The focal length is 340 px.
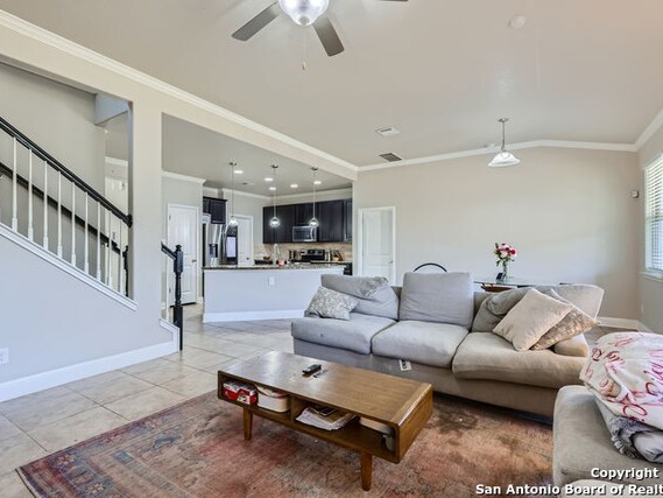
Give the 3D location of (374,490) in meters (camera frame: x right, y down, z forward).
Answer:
(0.21, 1.17, 1.66)

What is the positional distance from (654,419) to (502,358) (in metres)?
1.30

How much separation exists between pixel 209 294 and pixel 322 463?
4022 mm

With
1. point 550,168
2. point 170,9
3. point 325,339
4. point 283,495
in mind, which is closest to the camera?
point 283,495

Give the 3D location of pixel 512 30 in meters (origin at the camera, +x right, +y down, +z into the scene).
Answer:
(1.35, -1.63, 2.57)

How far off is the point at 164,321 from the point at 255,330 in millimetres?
1424

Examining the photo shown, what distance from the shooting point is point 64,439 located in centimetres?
208

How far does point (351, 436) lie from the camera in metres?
1.72

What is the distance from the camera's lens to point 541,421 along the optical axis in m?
2.34

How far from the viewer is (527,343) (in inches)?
93.7

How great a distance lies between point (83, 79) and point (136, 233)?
1.41 m

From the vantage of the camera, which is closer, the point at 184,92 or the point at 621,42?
the point at 621,42

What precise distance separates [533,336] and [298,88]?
3090mm

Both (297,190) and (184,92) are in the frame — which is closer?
(184,92)

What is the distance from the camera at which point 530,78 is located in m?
3.29

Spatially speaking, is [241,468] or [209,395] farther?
[209,395]

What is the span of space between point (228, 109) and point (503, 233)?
456 centimetres

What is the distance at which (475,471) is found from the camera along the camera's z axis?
1.81 m

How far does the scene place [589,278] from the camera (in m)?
5.12

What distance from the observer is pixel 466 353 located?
2455 mm

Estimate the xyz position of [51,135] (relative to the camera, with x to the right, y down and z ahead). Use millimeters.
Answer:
(-2945, -1190, 3566)

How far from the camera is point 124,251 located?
12.4 feet

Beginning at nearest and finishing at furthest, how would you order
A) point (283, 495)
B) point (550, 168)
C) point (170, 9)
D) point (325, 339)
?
point (283, 495), point (170, 9), point (325, 339), point (550, 168)
